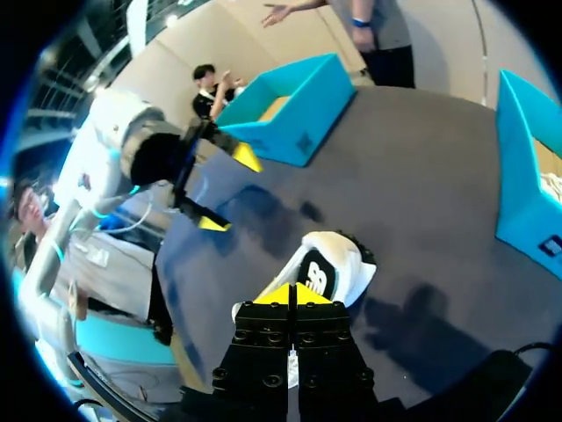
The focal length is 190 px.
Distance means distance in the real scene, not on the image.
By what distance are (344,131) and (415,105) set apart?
19.7cm

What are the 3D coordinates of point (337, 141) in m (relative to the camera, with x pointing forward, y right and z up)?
(0.389, 0.100, 0.168)

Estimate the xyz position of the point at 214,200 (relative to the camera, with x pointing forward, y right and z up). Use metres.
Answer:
(0.579, -0.263, 0.051)

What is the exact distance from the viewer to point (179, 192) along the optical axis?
8.81 inches

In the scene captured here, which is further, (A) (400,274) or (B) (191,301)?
(B) (191,301)

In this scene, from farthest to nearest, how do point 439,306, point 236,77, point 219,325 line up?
point 236,77 > point 219,325 > point 439,306

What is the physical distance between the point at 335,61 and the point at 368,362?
2.022 ft

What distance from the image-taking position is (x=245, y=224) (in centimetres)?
44.2

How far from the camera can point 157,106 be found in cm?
116.5

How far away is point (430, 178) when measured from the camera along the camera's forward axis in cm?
24.5

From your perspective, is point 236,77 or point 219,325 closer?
point 219,325

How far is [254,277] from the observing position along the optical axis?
0.363 meters

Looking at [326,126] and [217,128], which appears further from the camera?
[326,126]

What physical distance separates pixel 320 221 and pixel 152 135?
292 millimetres

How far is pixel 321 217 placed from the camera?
1.100 ft

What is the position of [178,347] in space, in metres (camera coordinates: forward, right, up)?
(1.542, -1.441, -1.651)

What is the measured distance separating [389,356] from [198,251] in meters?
0.563

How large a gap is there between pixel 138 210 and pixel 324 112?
1.972 m

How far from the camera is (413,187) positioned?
25.9 centimetres

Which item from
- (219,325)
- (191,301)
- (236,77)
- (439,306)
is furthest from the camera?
(236,77)

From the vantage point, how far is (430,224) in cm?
22.4

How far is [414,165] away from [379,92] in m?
0.271

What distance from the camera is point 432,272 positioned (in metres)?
0.197
